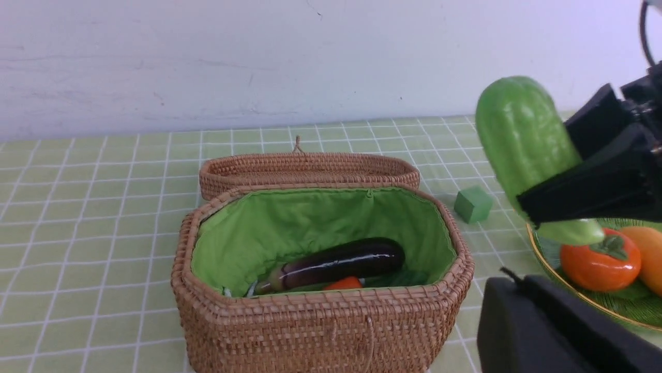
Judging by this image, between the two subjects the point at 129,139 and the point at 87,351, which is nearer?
the point at 87,351

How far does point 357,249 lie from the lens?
48.3 centimetres

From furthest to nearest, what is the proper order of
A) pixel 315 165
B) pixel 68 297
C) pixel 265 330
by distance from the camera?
pixel 315 165 > pixel 68 297 > pixel 265 330

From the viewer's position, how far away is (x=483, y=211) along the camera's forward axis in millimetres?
622

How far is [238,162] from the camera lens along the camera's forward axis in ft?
2.011

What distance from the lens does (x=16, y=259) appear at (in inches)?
20.53

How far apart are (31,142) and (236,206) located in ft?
1.414

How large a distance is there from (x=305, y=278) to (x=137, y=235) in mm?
230

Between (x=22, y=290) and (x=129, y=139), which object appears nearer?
(x=22, y=290)

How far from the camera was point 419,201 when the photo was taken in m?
0.466

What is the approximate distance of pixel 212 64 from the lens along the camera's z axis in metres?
0.701

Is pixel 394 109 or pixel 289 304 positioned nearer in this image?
pixel 289 304

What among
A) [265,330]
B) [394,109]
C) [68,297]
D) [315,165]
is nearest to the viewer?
[265,330]

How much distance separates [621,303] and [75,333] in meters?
0.576

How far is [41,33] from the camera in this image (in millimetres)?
620

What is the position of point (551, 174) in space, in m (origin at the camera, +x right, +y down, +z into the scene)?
(0.127, -0.010, 0.275)

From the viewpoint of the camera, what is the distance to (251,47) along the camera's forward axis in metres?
0.699

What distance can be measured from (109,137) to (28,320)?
1.105ft

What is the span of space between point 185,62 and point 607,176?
0.600m

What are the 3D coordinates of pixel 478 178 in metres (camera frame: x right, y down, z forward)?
(0.219, -0.020, 0.715)

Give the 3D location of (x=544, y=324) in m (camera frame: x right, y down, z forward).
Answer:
(0.042, 0.026, 0.093)

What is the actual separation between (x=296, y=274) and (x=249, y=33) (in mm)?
395

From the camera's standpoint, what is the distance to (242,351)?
0.375m
